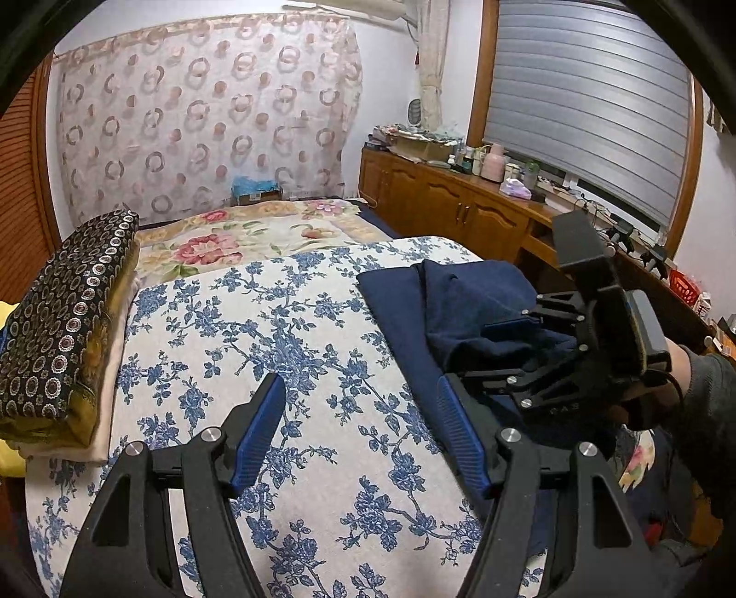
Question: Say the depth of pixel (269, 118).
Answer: around 1.50 meters

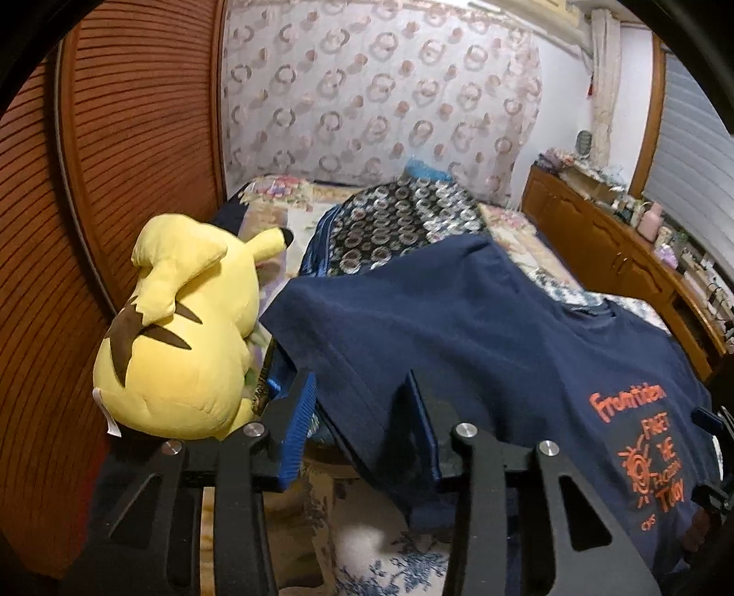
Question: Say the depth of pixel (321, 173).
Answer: around 1.75 meters

